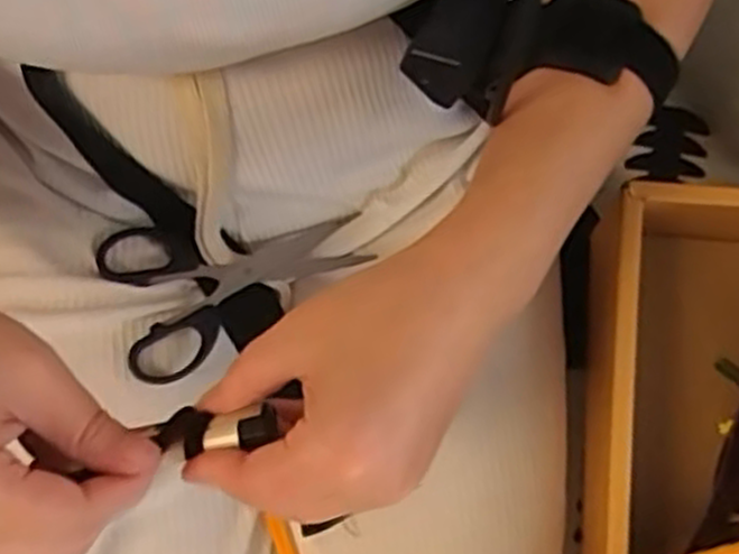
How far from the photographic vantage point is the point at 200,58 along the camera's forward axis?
0.355 metres

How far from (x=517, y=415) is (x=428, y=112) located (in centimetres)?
16.4

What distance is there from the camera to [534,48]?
353 mm

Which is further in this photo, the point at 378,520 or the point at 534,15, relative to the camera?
the point at 378,520

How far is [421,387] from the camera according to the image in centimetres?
29.6

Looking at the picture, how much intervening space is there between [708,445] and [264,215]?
26.1 centimetres

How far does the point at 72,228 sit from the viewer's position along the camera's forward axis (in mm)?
459

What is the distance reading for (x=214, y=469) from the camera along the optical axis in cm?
31.6

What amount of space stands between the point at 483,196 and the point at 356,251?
0.162 metres

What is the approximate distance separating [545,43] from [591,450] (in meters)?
0.236

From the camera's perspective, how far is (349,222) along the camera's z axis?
480 mm

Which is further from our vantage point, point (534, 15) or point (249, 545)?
point (249, 545)

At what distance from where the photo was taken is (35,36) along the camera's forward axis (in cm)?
32.5

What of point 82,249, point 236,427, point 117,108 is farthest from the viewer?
point 82,249

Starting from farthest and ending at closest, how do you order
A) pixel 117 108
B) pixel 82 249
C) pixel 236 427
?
pixel 82 249 > pixel 117 108 > pixel 236 427

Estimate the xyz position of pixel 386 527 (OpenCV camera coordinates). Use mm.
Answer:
(8, 121, 428)

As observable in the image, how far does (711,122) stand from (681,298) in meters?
0.137

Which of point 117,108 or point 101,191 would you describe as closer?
point 117,108

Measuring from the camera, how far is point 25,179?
1.519 feet

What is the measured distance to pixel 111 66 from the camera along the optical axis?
1.144 feet

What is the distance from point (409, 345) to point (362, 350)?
0.016 meters

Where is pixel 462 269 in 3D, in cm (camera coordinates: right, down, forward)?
(3.3, -0.3, 31.1)

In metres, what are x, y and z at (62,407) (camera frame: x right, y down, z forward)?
(-0.104, 0.044, 0.298)
